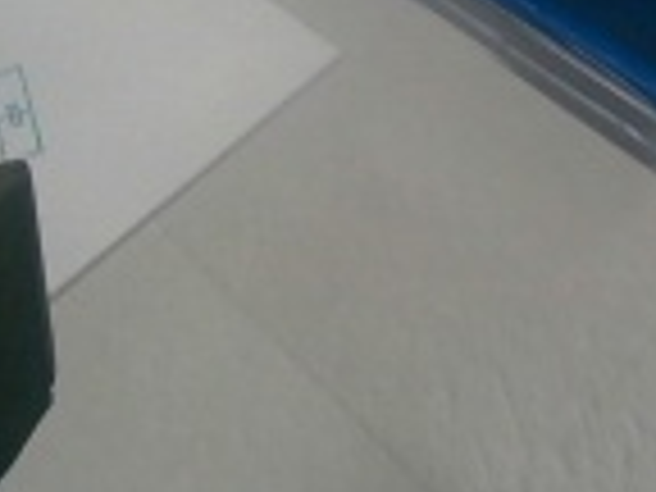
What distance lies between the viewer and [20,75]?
0.869 ft

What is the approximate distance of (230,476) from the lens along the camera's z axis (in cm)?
20.6

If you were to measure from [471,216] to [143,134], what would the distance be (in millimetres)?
84

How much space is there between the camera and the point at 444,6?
0.830 feet

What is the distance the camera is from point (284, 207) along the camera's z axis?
0.766 ft

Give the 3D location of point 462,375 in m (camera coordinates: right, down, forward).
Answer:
(0.028, 0.027, 0.207)

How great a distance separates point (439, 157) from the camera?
0.233m

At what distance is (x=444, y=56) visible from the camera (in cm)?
24.7

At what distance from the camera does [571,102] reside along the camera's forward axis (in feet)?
0.766

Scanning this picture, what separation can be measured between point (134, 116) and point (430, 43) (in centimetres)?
7.7

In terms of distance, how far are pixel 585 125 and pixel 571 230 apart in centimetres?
2.9

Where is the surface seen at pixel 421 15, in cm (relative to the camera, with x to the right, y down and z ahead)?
(2.5, -6.0, 25.5)

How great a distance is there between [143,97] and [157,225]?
0.124 ft

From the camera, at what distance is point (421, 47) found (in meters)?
0.250

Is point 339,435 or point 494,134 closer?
point 339,435

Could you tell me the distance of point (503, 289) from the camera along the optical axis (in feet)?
0.704

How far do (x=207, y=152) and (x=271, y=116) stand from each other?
0.71 inches

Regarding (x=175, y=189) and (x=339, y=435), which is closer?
(x=339, y=435)

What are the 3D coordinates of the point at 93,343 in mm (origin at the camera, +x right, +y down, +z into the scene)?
(-50, 20, 225)

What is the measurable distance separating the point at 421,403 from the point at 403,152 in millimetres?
61
